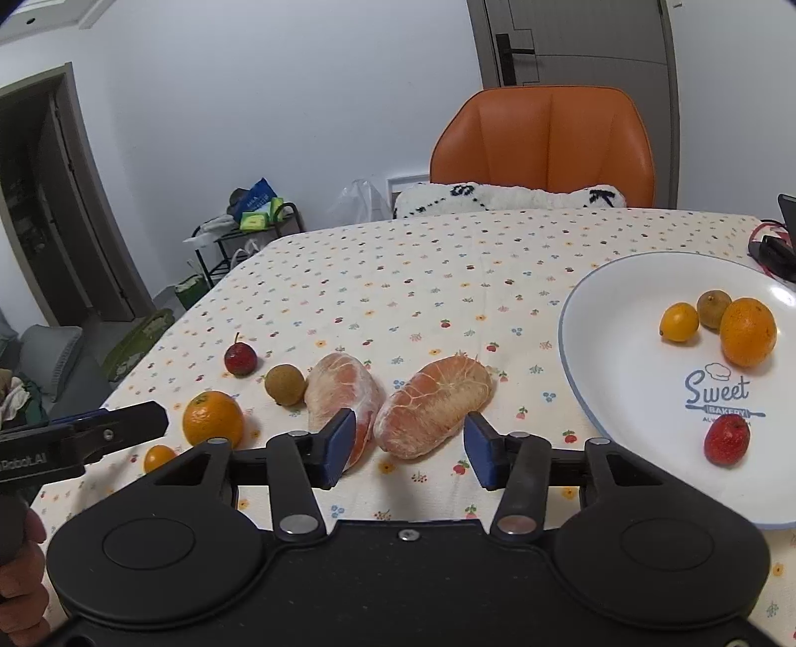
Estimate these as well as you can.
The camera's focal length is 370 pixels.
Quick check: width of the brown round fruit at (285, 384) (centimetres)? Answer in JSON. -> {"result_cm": 3}
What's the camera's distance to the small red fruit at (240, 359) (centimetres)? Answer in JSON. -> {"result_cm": 25}
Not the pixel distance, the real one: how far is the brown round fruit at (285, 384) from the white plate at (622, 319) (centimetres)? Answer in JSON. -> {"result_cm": 21}
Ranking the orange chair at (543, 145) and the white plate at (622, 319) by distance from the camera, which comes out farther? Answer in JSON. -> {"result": "orange chair"}
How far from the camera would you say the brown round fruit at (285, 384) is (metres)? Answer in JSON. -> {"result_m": 0.22}
